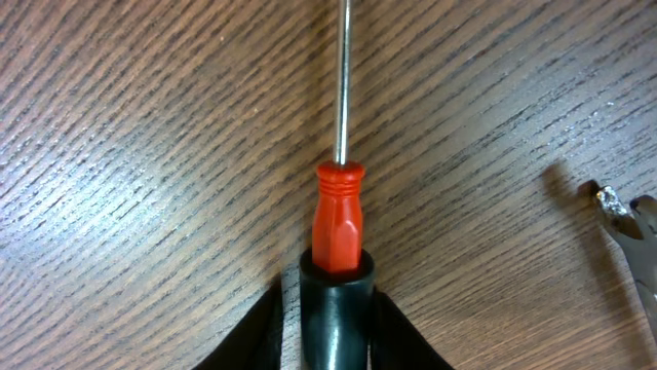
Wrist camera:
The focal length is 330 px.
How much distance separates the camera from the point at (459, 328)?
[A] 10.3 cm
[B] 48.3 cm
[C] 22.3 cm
A
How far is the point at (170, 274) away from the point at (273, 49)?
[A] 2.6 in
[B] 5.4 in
A
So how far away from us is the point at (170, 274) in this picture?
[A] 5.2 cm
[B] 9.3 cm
B
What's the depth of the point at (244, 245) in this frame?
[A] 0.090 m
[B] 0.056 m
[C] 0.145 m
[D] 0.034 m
A
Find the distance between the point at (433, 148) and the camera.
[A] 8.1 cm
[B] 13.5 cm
A
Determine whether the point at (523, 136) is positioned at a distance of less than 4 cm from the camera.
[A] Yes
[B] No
B
